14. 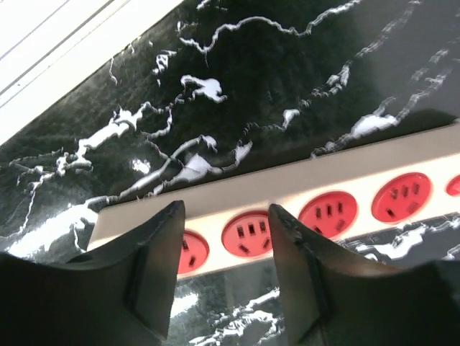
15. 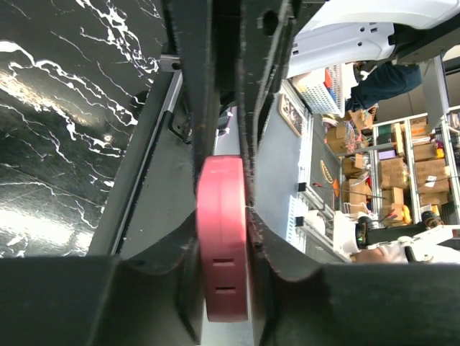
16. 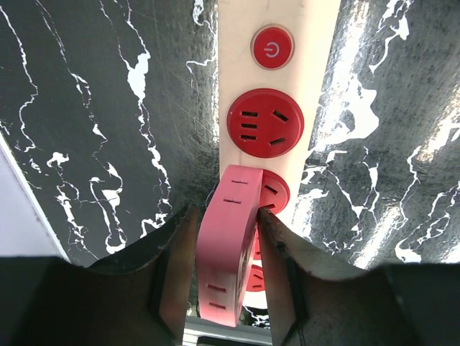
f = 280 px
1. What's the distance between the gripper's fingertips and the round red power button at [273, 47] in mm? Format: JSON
{"value_mm": 82}
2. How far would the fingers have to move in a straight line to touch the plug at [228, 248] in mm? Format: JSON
{"value_mm": 42}
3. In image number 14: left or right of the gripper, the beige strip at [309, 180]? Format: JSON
{"value": "right"}
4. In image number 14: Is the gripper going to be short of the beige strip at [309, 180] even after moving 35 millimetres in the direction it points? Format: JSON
{"value": false}
